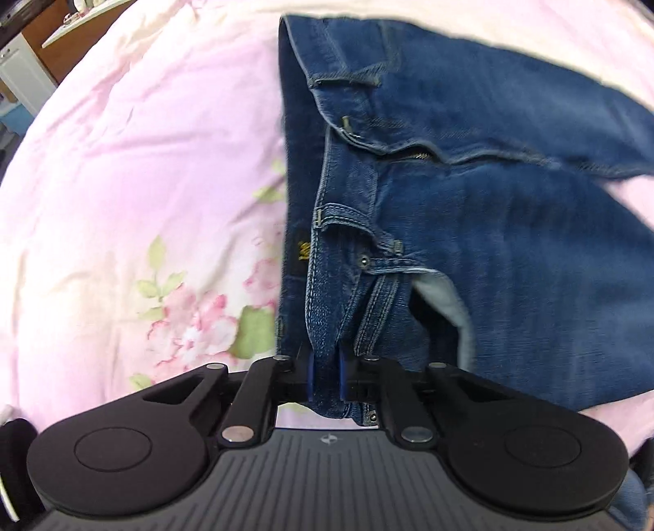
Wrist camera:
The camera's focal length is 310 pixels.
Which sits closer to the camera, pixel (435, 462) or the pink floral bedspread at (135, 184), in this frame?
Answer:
pixel (435, 462)
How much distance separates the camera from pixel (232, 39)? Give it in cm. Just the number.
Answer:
26.7
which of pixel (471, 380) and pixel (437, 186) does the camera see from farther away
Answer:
pixel (437, 186)
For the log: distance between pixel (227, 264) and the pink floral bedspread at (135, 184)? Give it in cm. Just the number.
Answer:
12.2
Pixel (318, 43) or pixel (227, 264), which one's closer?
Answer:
pixel (227, 264)
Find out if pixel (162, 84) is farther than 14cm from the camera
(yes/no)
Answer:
yes
